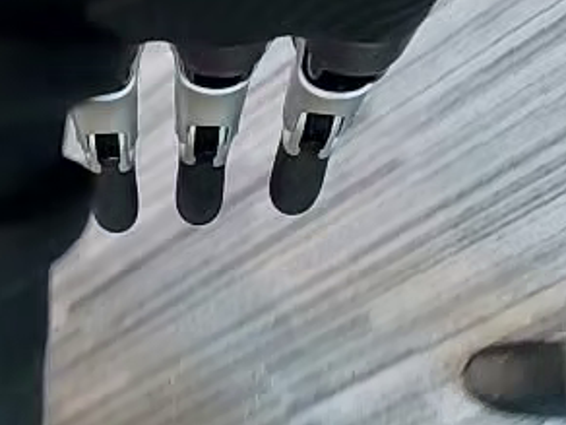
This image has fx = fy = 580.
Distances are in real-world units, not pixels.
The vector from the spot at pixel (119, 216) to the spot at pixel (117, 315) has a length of fifty-one centimetres.
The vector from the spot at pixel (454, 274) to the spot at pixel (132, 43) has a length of fifty-four centimetres.
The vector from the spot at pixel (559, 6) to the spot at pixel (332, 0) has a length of sixty-one centimetres.
